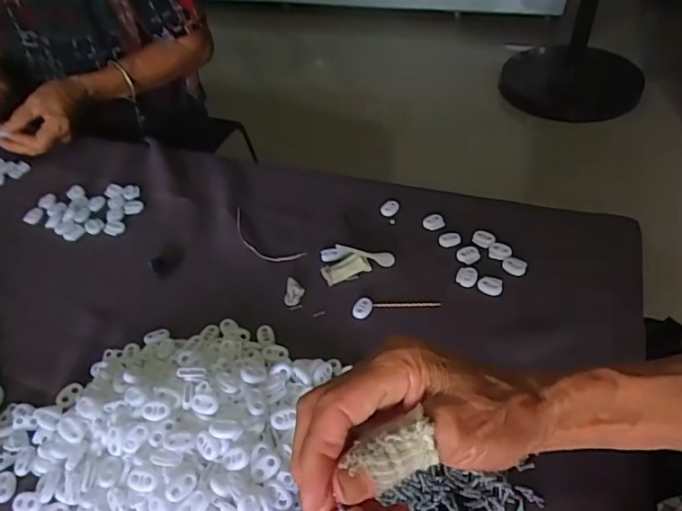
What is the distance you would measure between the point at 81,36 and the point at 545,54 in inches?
56.20

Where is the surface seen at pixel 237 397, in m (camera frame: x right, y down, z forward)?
(-0.079, 0.109, 0.410)

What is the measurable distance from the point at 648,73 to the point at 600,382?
1.585m

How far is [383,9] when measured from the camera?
6.920ft

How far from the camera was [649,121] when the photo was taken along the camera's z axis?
1556 millimetres

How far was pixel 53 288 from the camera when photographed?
0.538 m

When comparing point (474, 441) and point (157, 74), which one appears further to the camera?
point (157, 74)

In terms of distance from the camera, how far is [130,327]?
50.5cm

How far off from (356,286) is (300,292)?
5.5 cm

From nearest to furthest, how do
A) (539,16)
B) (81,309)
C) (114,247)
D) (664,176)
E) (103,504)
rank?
(103,504) → (81,309) → (114,247) → (664,176) → (539,16)

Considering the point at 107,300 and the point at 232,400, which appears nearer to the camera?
the point at 232,400

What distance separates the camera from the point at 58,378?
0.464m

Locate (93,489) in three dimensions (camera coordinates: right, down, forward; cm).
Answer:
(-17.2, 16.3, 37.2)

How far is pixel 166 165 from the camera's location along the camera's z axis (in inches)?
25.81

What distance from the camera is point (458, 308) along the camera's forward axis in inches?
19.37

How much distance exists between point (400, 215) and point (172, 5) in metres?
0.427

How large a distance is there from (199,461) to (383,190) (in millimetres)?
350

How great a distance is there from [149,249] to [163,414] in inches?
8.78

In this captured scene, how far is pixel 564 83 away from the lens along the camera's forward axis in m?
1.581

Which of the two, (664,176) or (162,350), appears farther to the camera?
(664,176)

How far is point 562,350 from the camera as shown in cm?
46.1

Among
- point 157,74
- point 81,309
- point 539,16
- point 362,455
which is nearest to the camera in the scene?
point 362,455

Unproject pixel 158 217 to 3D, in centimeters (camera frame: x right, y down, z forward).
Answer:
(-20.6, -4.3, 60.5)
